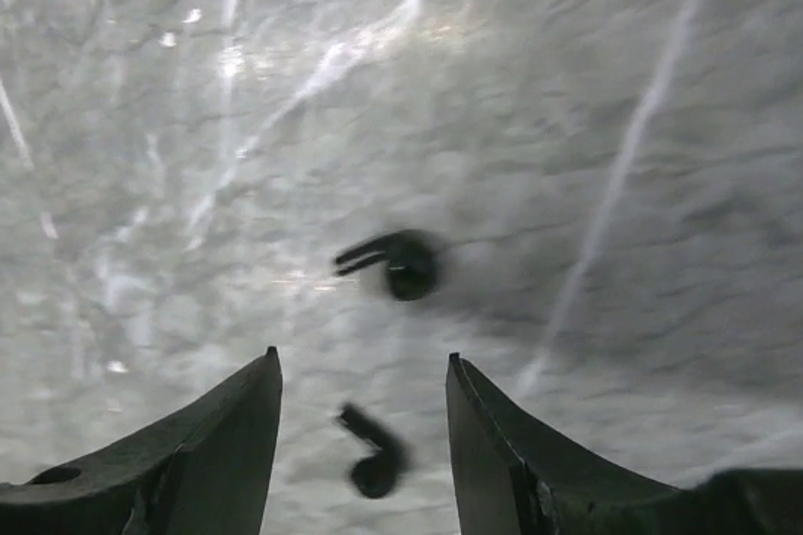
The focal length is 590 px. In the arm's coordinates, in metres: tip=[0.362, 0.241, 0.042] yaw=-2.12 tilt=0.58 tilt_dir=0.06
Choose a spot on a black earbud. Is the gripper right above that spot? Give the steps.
Black earbud: pixel (376, 474)
Spot straight below the gripper: (398, 325)
Gap right in the image ≈ -0.003 m
Gap up in the image ≈ -0.047 m
Image right, in the arm's axes = (cos(yaw), sin(yaw)) = (cos(-2.12), sin(-2.12)) = (-0.522, -0.853)
Image up, in the arm's axes = (-sin(yaw), cos(yaw)) = (0.853, -0.522)
Move = gap right × image right + gap up × image up = -0.003 × (-0.522, -0.853) + (-0.047) × (0.853, -0.522) = (-0.039, 0.027) m
New position = tip + move = (0.362, 0.241) + (-0.039, 0.027) = (0.323, 0.268) m
Distance to move = √((-0.039)² + 0.027²) = 0.047 m
Lined up (within 0.02 m)? 0.047 ≥ 0.02, so no
